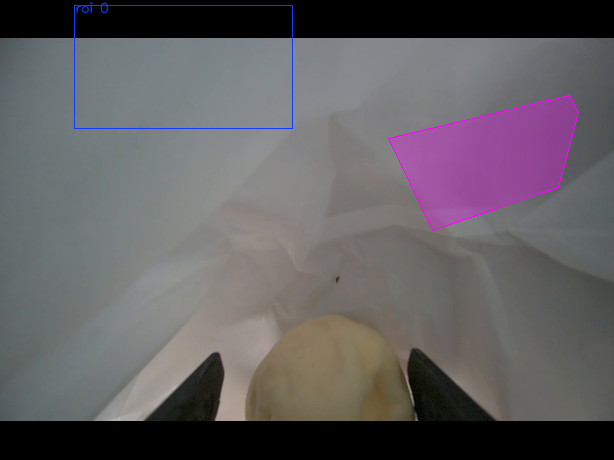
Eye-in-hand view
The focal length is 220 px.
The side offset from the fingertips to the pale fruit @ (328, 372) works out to 0.7 cm right.
